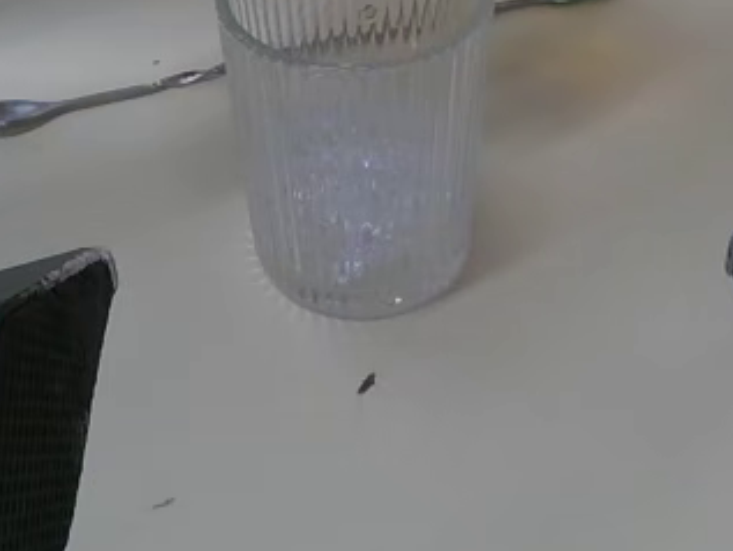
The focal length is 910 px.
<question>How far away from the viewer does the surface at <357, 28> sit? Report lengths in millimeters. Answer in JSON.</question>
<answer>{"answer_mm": 252}</answer>
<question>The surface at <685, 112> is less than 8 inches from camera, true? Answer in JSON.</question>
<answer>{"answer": false}</answer>
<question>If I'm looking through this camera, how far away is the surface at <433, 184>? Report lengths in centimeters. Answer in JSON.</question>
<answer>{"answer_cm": 23.8}</answer>
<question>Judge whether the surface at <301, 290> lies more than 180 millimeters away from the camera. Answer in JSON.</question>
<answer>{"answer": true}</answer>
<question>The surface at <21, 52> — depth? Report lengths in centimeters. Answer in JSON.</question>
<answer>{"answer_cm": 34.8}</answer>
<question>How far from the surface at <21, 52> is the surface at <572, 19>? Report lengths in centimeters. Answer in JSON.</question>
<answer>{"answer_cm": 22.0}</answer>
